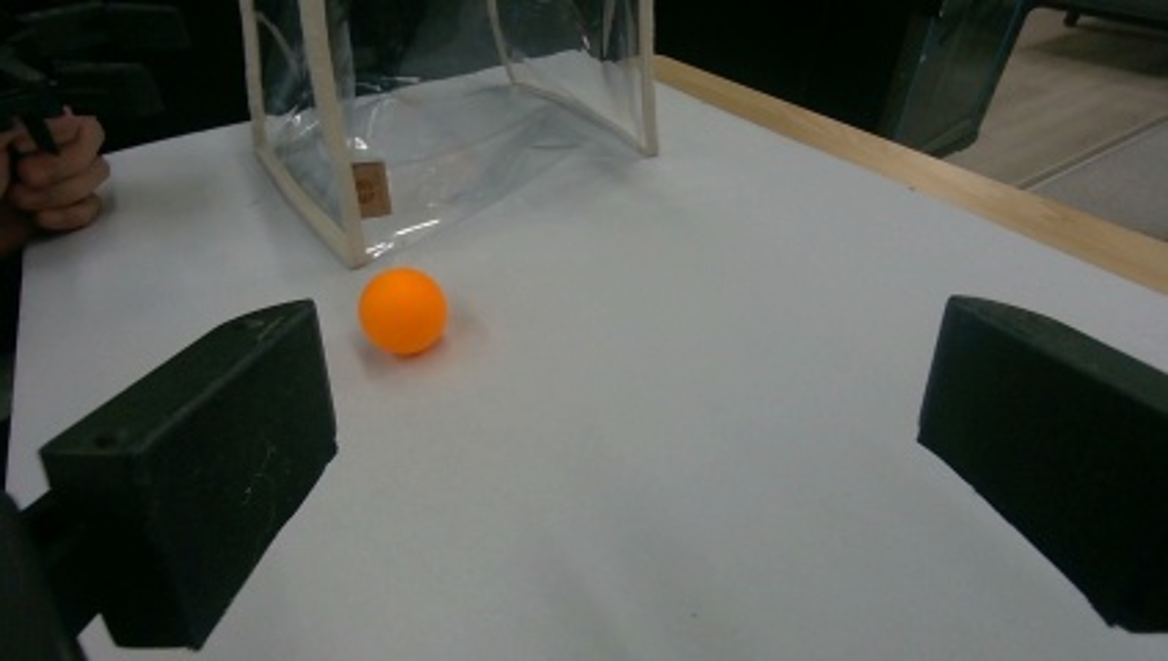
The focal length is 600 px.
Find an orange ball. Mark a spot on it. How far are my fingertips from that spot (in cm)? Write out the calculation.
Where the fingertips would meet: at (630, 365), depth: about 11.2 cm
Orange ball: at (403, 301), depth: about 26.8 cm
Ahead = object depth - fingertip depth = 26.8 - 11.2 = 15.6 cm
Right of the fingertips: about -8.9 cm
Down from the fingertips: about -1.9 cm
Straight-line distance = sqrt(ahead^2 + right^2 + down^2) = sqrt(15.6^2 + (-8.9)^2 + (-1.9)^2) = 18.1 cm
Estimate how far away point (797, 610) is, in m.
0.192
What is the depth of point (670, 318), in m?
0.303
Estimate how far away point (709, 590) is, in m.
0.198
